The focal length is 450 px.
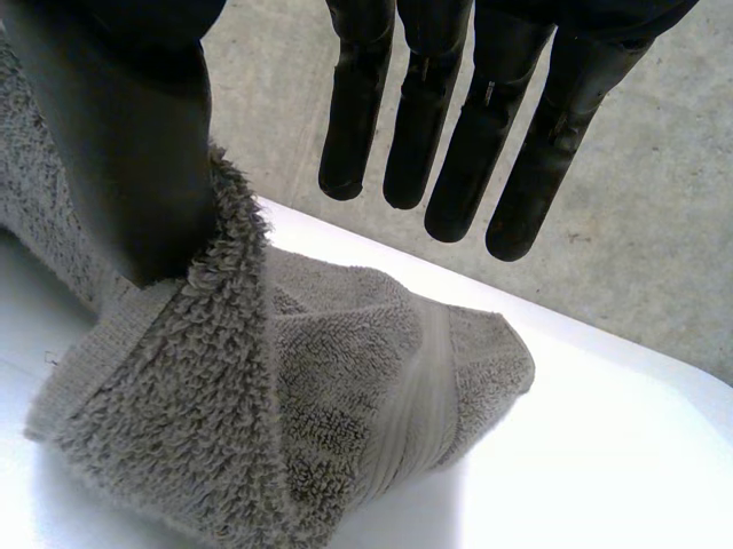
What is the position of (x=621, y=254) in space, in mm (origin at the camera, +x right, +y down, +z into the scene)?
(352, -22, 610)

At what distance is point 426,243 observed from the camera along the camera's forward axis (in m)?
0.673

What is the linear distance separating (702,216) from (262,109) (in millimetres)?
633

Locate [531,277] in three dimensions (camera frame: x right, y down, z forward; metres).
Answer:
(0.242, 0.009, 0.644)

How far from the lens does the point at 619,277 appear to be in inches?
24.23

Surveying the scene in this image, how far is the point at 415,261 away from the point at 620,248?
0.913ft

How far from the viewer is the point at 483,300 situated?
0.589 m

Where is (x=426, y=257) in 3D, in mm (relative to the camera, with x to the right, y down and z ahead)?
(96, -19, 676)

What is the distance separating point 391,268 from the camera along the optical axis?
1.919 feet

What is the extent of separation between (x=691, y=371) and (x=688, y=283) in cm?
11.6

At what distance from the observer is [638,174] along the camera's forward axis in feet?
1.927

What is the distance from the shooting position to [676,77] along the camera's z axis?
557 mm

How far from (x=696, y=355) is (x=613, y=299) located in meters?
0.132

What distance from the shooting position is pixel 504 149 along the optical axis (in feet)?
2.041

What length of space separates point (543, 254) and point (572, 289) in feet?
0.211

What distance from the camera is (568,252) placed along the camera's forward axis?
2.055 feet

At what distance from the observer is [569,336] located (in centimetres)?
55.9

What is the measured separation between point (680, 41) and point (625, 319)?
1.178 feet
